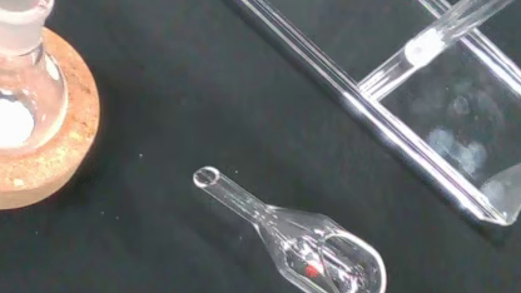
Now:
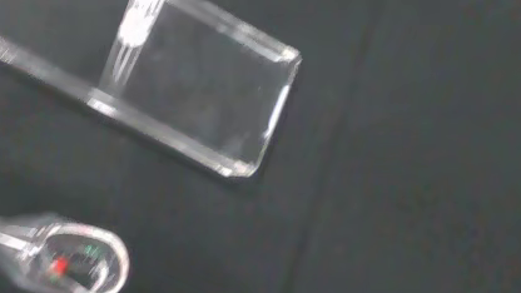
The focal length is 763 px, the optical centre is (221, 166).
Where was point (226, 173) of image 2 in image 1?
[481, 216]
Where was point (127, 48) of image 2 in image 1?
[407, 67]
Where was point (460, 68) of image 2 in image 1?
out of view
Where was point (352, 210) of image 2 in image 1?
out of view
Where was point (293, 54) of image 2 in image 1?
out of view
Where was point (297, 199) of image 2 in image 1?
out of view
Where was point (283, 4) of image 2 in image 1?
out of view
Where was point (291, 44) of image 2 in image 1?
out of view
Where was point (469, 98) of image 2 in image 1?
out of view
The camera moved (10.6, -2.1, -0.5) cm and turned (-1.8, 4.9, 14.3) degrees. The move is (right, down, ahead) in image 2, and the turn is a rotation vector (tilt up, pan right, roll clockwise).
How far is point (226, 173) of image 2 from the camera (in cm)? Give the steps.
Same point in image 1: (481, 216)
Lens distortion: small
Without the rotation = (481, 216) rotated by (1.8, -4.9, -14.3) degrees = (412, 135)
Parallax in x = 412 - 226 = 186 px
Pixels from centre = 412 - 221 = 191 px
Depth = (focal length * move right - pixels from centre * move ahead) / parallax = (763 * 10.6 - 191 * (-0.5)) / 186 = (8087.8 - (-95.5)) / 186 = 8183.3 / 186 = 44.0 cm
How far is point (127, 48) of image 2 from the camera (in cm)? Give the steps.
Same point in image 1: (407, 67)
Lens distortion: small
Without the rotation = (407, 67) rotated by (1.8, -4.9, -14.3) degrees = (308, 10)
Parallax in x = 308 - 127 = 181 px
Pixels from centre = 308 - 221 = 87 px
Depth = (focal length * move right - pixels from centre * move ahead) / parallax = (763 * 10.6 - 87 * (-0.5)) / 181 = (8087.8 - (-43.5)) / 181 = 8131.3 / 181 = 44.9 cm
